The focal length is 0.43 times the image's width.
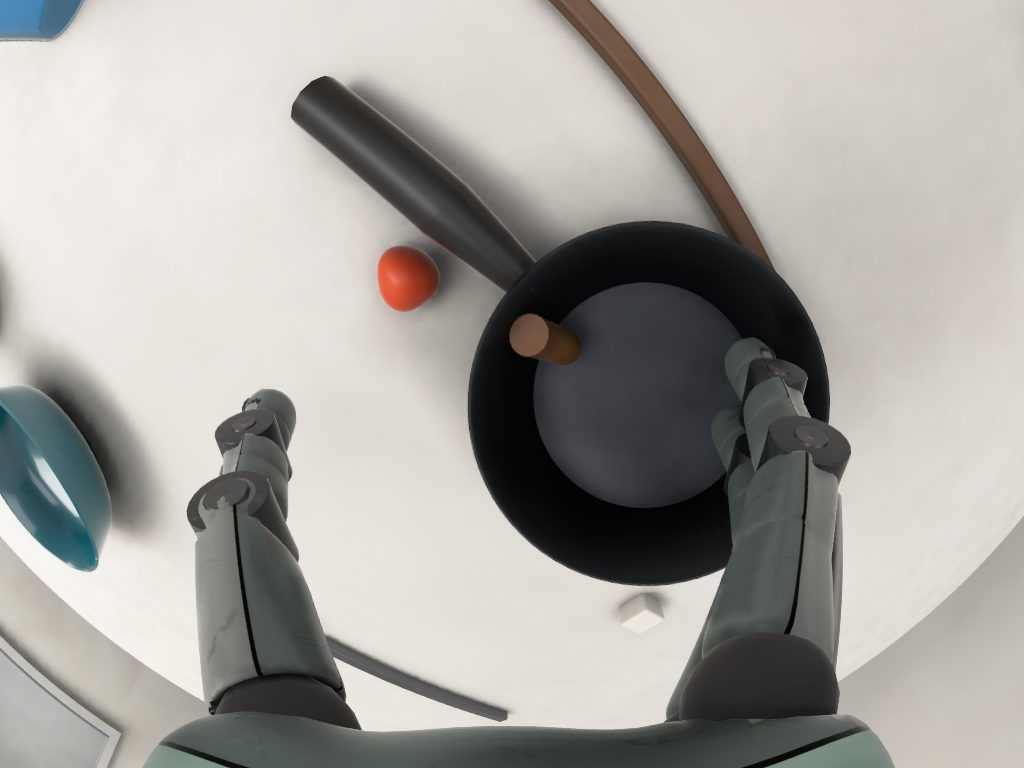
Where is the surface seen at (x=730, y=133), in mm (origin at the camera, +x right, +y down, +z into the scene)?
(87, -100, 141)

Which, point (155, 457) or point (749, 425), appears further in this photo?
point (155, 457)

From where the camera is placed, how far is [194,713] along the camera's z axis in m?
1.53

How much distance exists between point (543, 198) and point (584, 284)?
3.6cm

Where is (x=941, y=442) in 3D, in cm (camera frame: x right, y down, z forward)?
(31.7, 4.3, 21.3)

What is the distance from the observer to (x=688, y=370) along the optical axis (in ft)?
0.54

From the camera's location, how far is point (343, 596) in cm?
25.8

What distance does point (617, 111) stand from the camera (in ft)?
0.46

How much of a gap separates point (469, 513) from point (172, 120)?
0.801 ft

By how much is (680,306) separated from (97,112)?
0.30 m

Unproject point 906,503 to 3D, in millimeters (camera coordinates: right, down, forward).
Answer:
(307, 93, 237)

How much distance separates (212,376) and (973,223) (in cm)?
43.7

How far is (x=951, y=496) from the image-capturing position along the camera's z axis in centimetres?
24.0

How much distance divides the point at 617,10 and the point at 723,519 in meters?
0.20

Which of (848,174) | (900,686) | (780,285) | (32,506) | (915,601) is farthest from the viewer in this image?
(900,686)

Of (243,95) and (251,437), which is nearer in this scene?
(251,437)

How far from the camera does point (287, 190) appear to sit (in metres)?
0.15

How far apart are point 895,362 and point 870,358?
0.03 meters

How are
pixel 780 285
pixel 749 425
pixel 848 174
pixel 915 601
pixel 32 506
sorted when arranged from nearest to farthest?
pixel 749 425
pixel 780 285
pixel 848 174
pixel 32 506
pixel 915 601

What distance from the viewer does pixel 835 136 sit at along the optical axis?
0.14 m

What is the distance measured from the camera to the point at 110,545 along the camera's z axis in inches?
10.07

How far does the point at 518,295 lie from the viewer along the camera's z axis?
13.9 centimetres

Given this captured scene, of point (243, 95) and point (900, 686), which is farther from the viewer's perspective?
point (900, 686)
